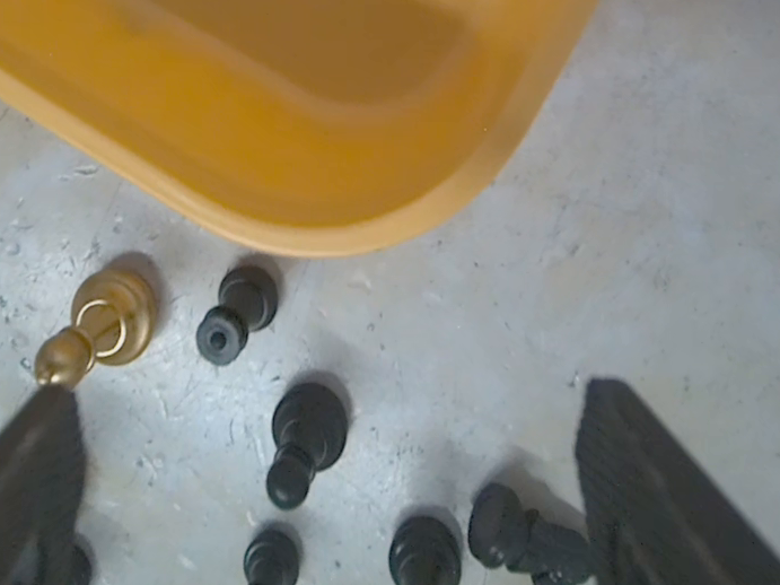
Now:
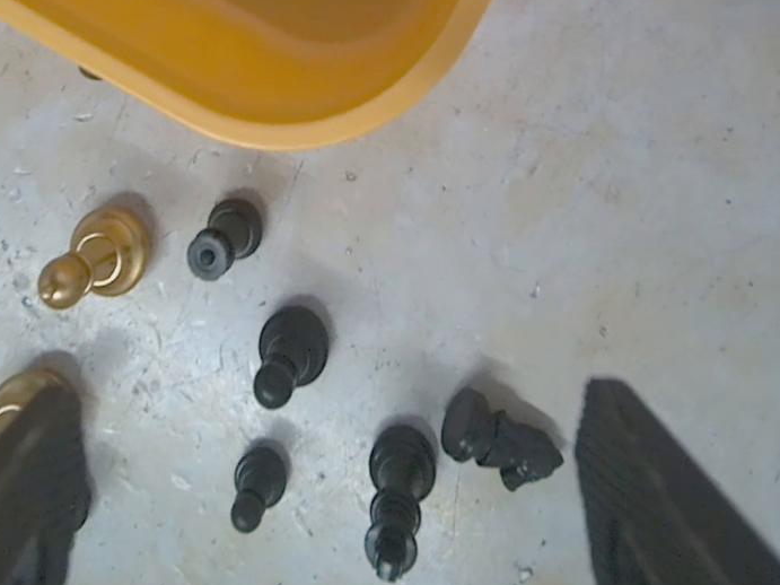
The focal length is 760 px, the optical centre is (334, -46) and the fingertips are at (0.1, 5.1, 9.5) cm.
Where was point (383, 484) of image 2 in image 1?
[404, 582]
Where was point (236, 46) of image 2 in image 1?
[253, 108]
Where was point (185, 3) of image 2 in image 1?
[197, 55]
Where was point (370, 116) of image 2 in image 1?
[407, 224]
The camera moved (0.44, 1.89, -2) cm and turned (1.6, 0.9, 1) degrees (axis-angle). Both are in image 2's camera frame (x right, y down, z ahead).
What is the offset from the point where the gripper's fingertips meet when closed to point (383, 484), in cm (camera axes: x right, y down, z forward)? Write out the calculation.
In image 1: (404, 582)
Lens distortion: small
Corrected for the turn = (404, 582) rotated by (-1.6, -0.9, -1) degrees = (405, 616)
Disparity in y = 616 - 484 = 132 px
Pixels from centre = 616 - (-46) = 662 px
Depth = (focal length * move down - pixels from centre * move ahead) / disparity = (760 * 1.89 - 662 * (-2)) / 132 = (1436.4 - (-1324)) / 132 = 2760.4 / 132 = 20.9 cm
Right of the camera ~ 1.4 cm
Down from the camera ~ 13.6 cm
Offset = (right, down, depth) - fingertips = (1.4, 13.6, 20.9) - (0.1, 5.1, 9.5) = (1.3, 8.5, 11.4) cm
Between the fingers? no
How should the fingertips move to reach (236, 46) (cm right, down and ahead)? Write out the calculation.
In image 1: (253, 108)
Lens distortion: small
Corrected for the turn = (253, 108) rotated by (-1.6, -0.9, -1) degrees = (243, 132)
Disparity in y = 132 - 46 = 86 px
Pixels from centre = 132 - (-46) = 178 px
Depth = (focal length * move down - pixels from centre * move ahead) / disparity = (760 * 1.89 - 178 * (-2)) / 86 = (1436.4 - (-356)) / 86 = 1792.4 / 86 = 20.8 cm
Right of the camera = (x - centre x) * depth / focal length = (236 - 334) * 20.8 / 760 = -2.7 cm
Down from the camera = (y - centre y) * depth / focal length = (46 - (-46)) * 20.8 / 760 = 2.5 cm
Offset = (right, down, depth) - fingertips = (-2.7, 2.5, 20.8) - (0.1, 5.1, 9.5) = (-2.8, -2.6, 11.3) cm
Between the fingers? no
